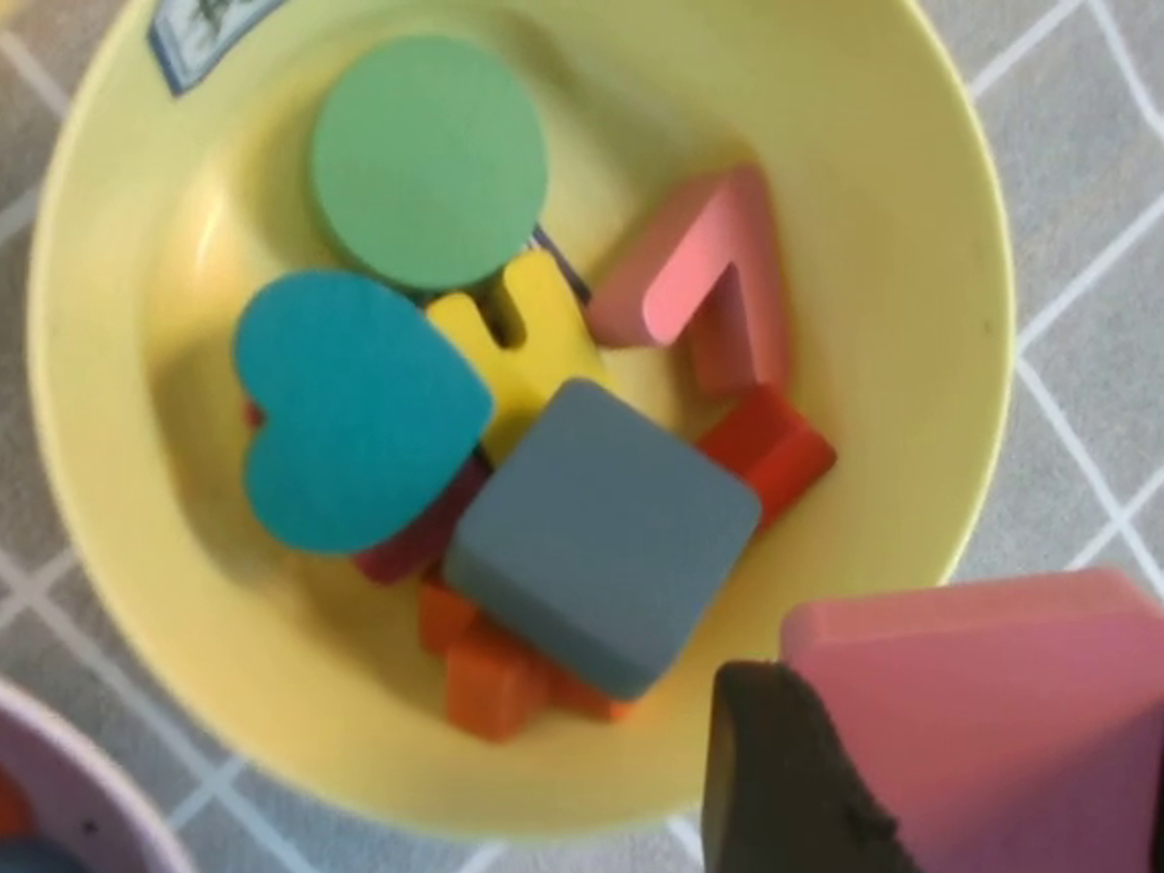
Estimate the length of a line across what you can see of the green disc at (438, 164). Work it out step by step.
Real size ≈ 3.2 cm
Endpoints: (310, 164), (548, 164)
Size in pixels = 548 - 310 = 238 px
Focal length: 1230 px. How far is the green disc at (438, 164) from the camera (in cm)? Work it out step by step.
Depth = focal length * real size / size in pixels = 1230 * 3.2 / 238 = 16.5 cm
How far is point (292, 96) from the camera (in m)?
0.167
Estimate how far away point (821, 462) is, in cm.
18.0
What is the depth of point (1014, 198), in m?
0.209
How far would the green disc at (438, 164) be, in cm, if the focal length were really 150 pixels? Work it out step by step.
Depth = focal length * real size / size in pixels = 150 * 3.2 / 238 = 2.0 cm
